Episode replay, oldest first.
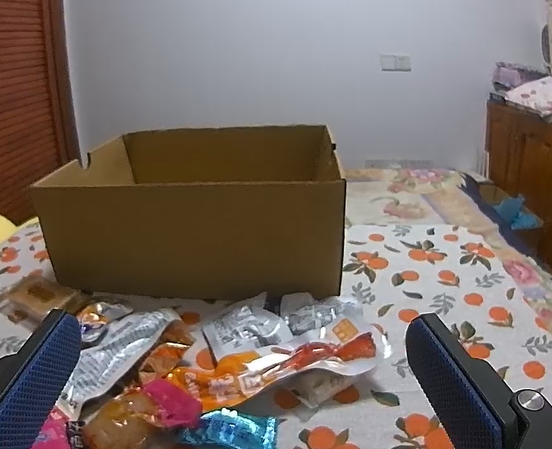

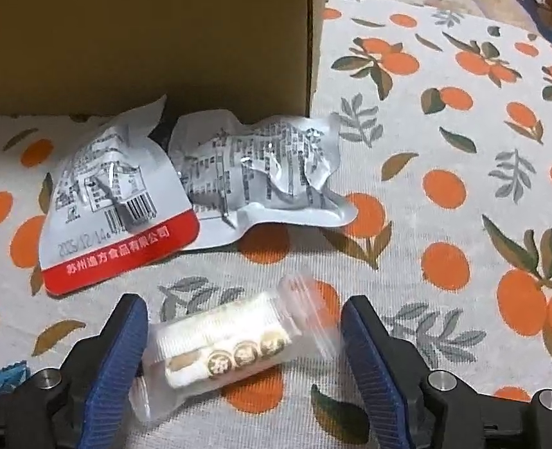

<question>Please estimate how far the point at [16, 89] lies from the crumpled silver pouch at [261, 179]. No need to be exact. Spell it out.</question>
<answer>one hundred fifty-eight millimetres</answer>
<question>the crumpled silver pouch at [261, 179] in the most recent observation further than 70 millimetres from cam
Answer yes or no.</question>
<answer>yes</answer>
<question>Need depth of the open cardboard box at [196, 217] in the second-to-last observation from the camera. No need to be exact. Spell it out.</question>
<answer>three hundred thirty-nine millimetres</answer>
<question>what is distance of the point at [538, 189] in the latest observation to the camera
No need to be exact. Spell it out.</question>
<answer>one hundred sixty millimetres</answer>
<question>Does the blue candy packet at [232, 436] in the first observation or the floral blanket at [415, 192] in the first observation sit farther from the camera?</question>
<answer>the floral blanket</answer>
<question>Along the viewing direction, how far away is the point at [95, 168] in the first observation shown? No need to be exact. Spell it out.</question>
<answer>four hundred sixty-nine millimetres</answer>
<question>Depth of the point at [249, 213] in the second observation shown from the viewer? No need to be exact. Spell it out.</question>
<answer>one hundred forty-four millimetres</answer>
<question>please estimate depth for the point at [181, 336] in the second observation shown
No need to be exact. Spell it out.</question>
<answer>one hundred eleven millimetres</answer>
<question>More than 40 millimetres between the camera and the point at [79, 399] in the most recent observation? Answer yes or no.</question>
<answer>yes</answer>
